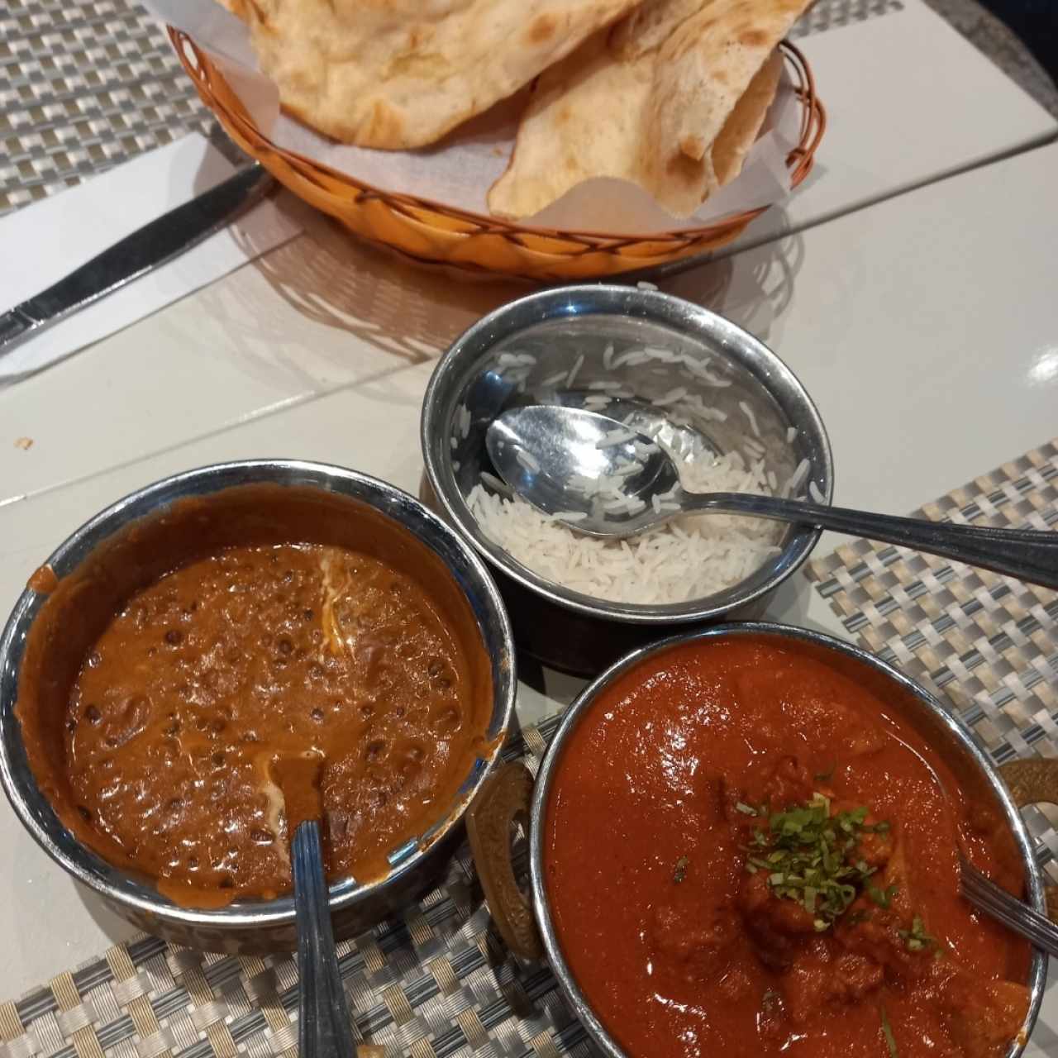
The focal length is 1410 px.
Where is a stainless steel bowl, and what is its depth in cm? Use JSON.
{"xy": [529, 383], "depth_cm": 49.0}
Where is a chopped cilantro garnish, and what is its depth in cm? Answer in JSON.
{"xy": [813, 857], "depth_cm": 38.7}
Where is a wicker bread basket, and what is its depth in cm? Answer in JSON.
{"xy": [471, 227], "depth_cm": 46.6}
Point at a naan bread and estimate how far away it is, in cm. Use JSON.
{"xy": [745, 121], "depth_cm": 49.4}
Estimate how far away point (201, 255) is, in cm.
52.7
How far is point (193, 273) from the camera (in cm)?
52.3
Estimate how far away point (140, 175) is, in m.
0.54
